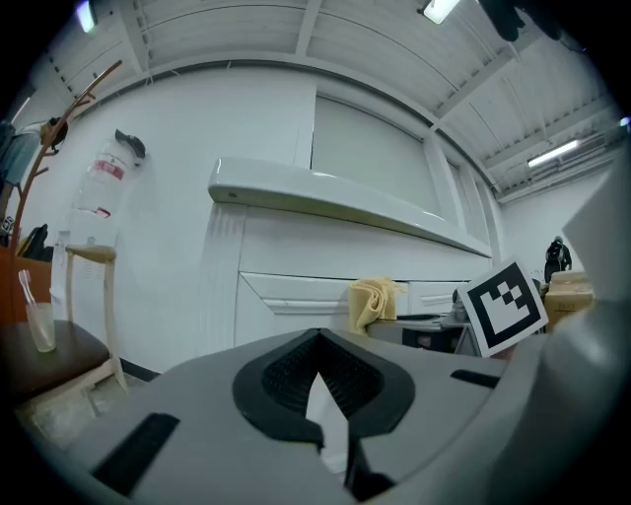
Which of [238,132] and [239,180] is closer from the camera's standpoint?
[239,180]

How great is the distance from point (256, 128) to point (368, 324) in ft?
3.755

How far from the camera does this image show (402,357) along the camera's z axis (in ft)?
0.199

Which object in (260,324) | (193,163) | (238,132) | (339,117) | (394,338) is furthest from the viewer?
(339,117)

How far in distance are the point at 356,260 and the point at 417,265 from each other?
14.9 cm

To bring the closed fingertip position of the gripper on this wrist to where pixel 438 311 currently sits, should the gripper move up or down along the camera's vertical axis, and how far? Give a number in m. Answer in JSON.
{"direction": "down", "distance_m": 0.084}

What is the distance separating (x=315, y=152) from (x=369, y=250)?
3.459 feet

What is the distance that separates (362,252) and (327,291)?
0.273ft

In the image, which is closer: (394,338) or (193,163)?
(394,338)

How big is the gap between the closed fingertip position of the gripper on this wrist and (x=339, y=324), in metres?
0.115

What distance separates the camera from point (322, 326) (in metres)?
0.201

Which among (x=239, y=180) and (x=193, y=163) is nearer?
(x=239, y=180)

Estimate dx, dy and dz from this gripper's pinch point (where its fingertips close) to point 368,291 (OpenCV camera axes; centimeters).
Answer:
(6.1, -0.2, 7.6)

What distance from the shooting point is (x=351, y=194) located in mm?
201

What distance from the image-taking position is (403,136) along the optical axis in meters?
1.457

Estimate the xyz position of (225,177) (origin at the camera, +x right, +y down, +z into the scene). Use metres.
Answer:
(-0.107, -0.090, 0.149)

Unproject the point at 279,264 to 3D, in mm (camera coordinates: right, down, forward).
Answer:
(-48, 16, 193)

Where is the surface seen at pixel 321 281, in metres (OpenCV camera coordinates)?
(0.008, 0.041, 0.205)

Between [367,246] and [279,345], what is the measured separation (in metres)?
0.201

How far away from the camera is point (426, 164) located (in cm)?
147.1

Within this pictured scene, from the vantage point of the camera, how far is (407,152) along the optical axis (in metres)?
1.378

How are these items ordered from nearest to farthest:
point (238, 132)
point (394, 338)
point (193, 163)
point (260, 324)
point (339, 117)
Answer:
1. point (394, 338)
2. point (260, 324)
3. point (193, 163)
4. point (238, 132)
5. point (339, 117)

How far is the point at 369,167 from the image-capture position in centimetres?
110.3

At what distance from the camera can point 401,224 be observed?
23.6 cm

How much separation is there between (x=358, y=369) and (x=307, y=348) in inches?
1.47

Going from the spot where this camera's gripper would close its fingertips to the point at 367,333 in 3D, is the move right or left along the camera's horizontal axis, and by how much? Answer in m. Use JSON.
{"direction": "right", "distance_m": 0.063}

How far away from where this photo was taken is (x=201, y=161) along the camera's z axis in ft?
2.060
